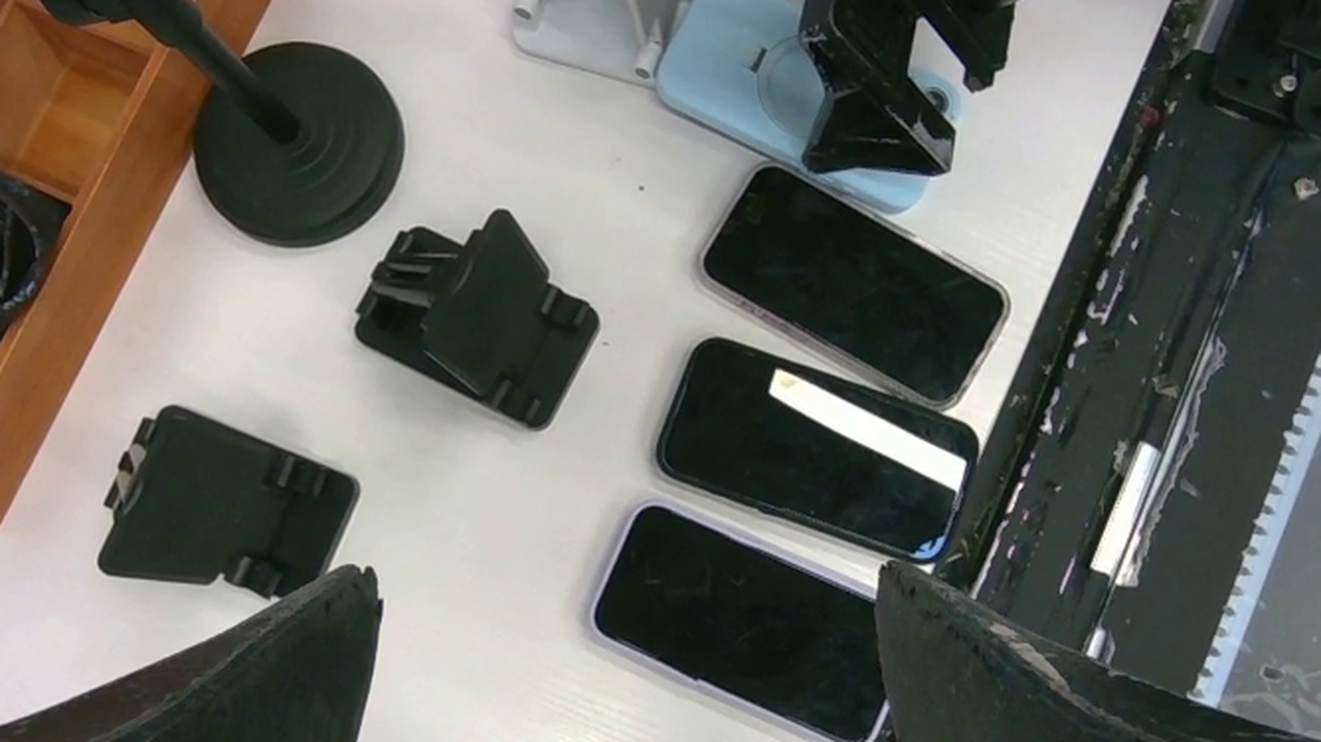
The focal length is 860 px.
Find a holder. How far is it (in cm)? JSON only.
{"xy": [465, 315], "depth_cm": 35.9}
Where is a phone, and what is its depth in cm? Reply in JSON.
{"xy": [809, 262], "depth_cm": 43.6}
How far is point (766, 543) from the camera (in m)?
0.424
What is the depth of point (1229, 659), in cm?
41.0
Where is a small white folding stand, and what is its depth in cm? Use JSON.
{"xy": [623, 44], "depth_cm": 44.9}
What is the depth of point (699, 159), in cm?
45.4
